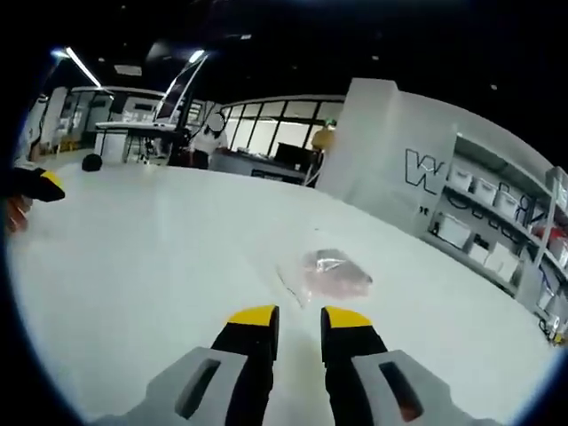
How far apart, point to point, are the white table at (x=160, y=266) and the lettered wall at (x=416, y=169)?
(A) 2.78 m (B) 1.53 m (C) 0.84 m
(A)

Give the depth of the white table at (x=160, y=266) relative to the camera.
(A) 0.29 m (B) 0.13 m (C) 0.06 m (D) 0.64 m
(B)

Taking 1 m as the threshold, is the lettered wall at (x=416, y=169) beyond it from the camera?
(A) No (B) Yes
(B)

Can you tell if point (x=402, y=177) is more than 3.2 m away from the camera?
(A) No (B) Yes
(A)

What's the range from the camera to point (x=418, y=334)?
(A) 0.31 m (B) 0.15 m
(B)

Could you tell me how far apart point (x=445, y=280) and point (x=348, y=168) really are?
(A) 4.79 m (B) 2.48 m (C) 9.25 m
(B)

Point (x=375, y=118) — depth?
(A) 3.81 m (B) 2.26 m
(B)

